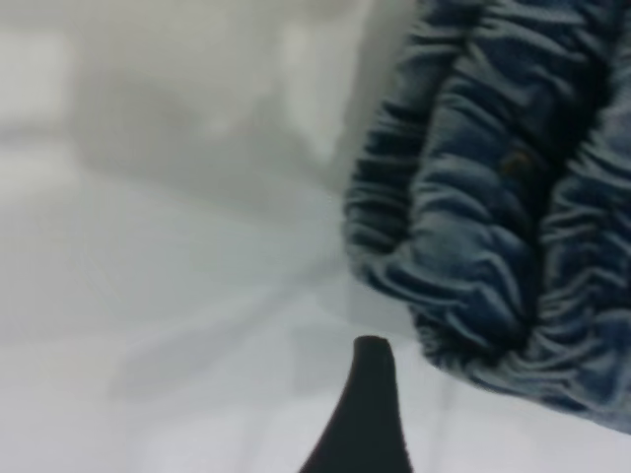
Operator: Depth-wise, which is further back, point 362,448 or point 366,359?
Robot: point 366,359
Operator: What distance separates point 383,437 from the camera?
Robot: about 89 millimetres
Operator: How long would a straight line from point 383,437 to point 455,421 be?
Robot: about 114 millimetres
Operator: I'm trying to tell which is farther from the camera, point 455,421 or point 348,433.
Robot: point 455,421
